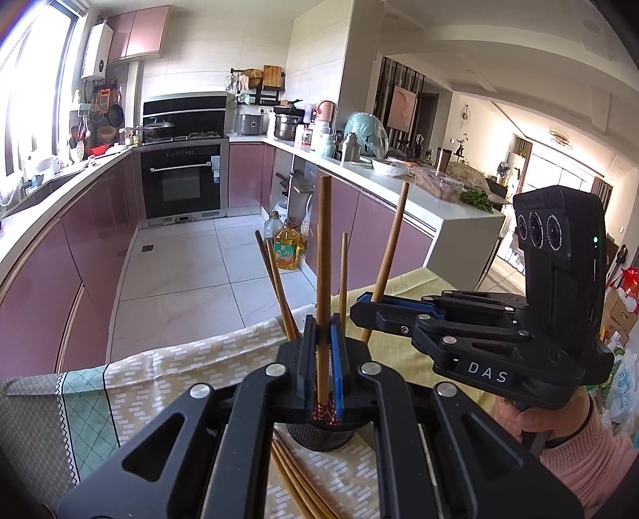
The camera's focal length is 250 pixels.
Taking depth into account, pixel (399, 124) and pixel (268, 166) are 7.9 ft apart.
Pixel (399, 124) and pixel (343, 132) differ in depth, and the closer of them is pixel (343, 132).
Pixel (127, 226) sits 4.9 ft from the camera.
